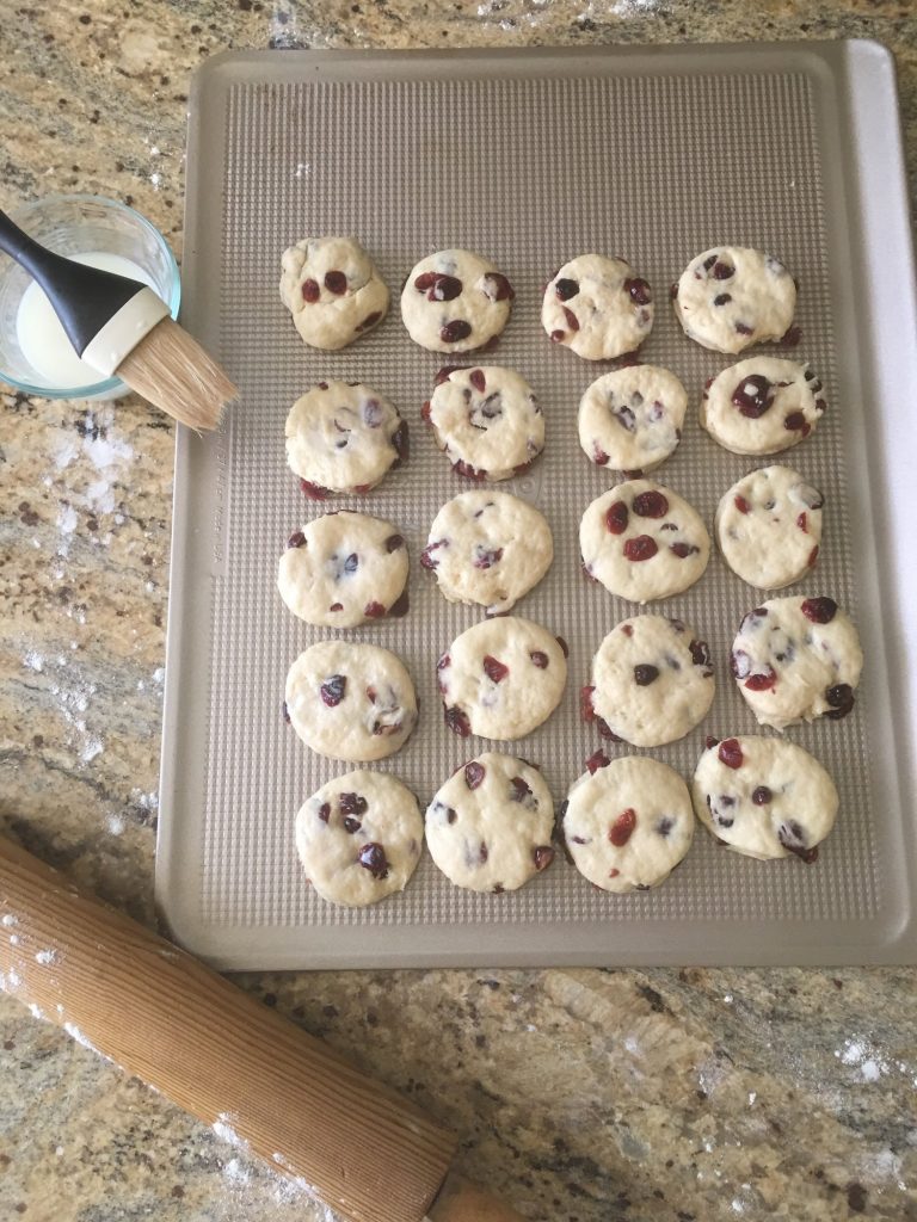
[request] Do you know how wide the brush bristle is? A rough figure will do.
[reply] 3cm
[request] Do you know how wide the raw biscuit dough round located at (492, 824) is? A rough figure will do.
[reply] 6cm
[request] Do you know how wide the unbaked scone located at (764, 797) is? A rough figure will do.
[reply] 7cm
[request] What size is the brush bristle along its longest edge? A rough figure will do.
[reply] 5cm
[request] Guess the length of the white brush ferrule. A rough figure will do.
[reply] 4cm
[request] So how far is the white brush ferrule located at (124, 332) from the raw biscuit dough round located at (492, 824)? A rough figure will do.
[reply] 28cm
